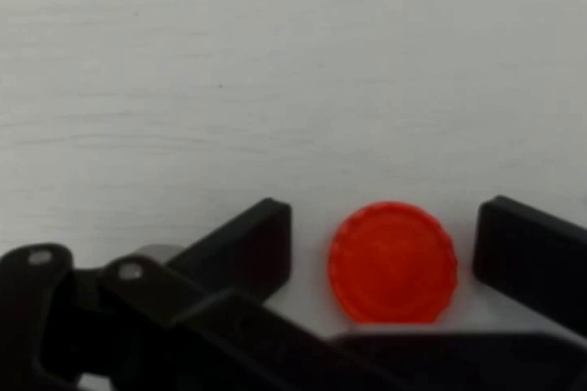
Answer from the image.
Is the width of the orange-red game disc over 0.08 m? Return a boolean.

false

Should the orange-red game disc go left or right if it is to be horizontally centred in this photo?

left

